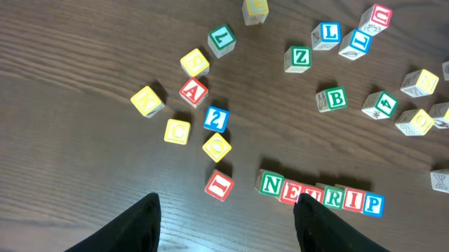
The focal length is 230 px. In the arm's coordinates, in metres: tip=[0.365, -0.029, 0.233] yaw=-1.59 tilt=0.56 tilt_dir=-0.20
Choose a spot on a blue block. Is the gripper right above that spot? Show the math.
Blue block: at (217, 115)
Spot straight below the gripper: (206, 164)
Error right in the image ~ 0.014 m
Error up in the image ~ 0.067 m
Image right, in the arm's axes = (cos(yaw), sin(yaw)) = (cos(-1.59), sin(-1.59)) = (-0.019, -1.000)
Image up, in the arm's axes = (-sin(yaw), cos(yaw)) = (1.000, -0.019)
Move = error right * image right + error up * image up = 0.014 * (-0.019, -1.000) + 0.067 * (1.000, -0.019) = (0.067, -0.015) m
New position = tip + move = (0.365, -0.029) + (0.067, -0.015) = (0.432, -0.044) m
Length of the move = sqrt(0.067**2 + (-0.015)**2) = 0.069 m
Lined up (within 0.02 m)? 0.069 >= 0.02, so no
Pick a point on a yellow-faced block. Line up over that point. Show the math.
Yellow-faced block: at (215, 147)
Spot straight below the gripper: (206, 164)
Error right in the image ~ 0.012 m
Error up in the image ~ 0.025 m
Image right, in the arm's axes = (cos(yaw), sin(yaw)) = (cos(-1.59), sin(-1.59)) = (-0.019, -1.000)
Image up, in the arm's axes = (-sin(yaw), cos(yaw)) = (1.000, -0.019)
Move = error right * image right + error up * image up = 0.012 * (-0.019, -1.000) + 0.025 * (1.000, -0.019) = (0.025, -0.012) m
New position = tip + move = (0.365, -0.029) + (0.025, -0.012) = (0.390, -0.041) m
Length of the move = sqrt(0.025**2 + (-0.012)**2) = 0.028 m
Lined up already (within 0.02 m)? 0.028 >= 0.02, so no
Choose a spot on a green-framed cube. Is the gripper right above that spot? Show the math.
Green-framed cube: at (222, 40)
Spot straight below the gripper: (206, 164)
Error right in the image ~ 0.018 m
Error up in the image ~ 0.172 m
Image right, in the arm's axes = (cos(yaw), sin(yaw)) = (cos(-1.59), sin(-1.59)) = (-0.019, -1.000)
Image up, in the arm's axes = (-sin(yaw), cos(yaw)) = (1.000, -0.019)
Move = error right * image right + error up * image up = 0.018 * (-0.019, -1.000) + 0.172 * (1.000, -0.019) = (0.172, -0.021) m
New position = tip + move = (0.365, -0.029) + (0.172, -0.021) = (0.537, -0.050) m
Length of the move = sqrt(0.172**2 + (-0.021)**2) = 0.173 m
Lined up (within 0.02 m)? 0.173 >= 0.02, so no
